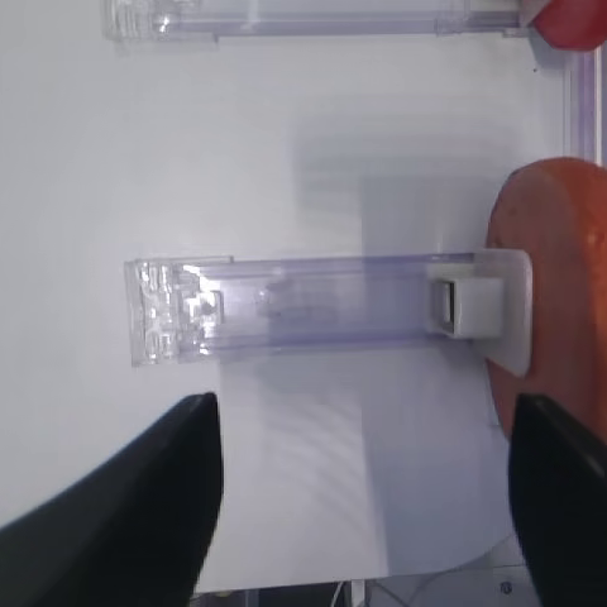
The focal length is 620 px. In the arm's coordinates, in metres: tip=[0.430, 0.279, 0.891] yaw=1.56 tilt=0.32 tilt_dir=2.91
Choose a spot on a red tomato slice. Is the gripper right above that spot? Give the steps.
Red tomato slice: at (570, 24)
Going straight down, the gripper lands at: (341, 331)
Error right in the picture ≈ 0.068 m
Error up in the picture ≈ 0.100 m
Picture right, in the arm's axes = (cos(yaw), sin(yaw)) = (cos(1.56), sin(1.56)) = (0.011, 1.000)
Picture up, in the arm's axes = (-sin(yaw), cos(yaw)) = (-1.000, 0.011)
Move = error right × picture right + error up × picture up = 0.068 × (0.011, 1.000) + 0.100 × (-1.000, 0.011) = (-0.099, 0.069) m
Target = tip + move = (0.430, 0.279) + (-0.099, 0.069) = (0.331, 0.348) m
Length of the move = √((-0.099)² + 0.069²) = 0.121 m
Lined up (within 0.02 m)? 0.121 ≥ 0.02, so no
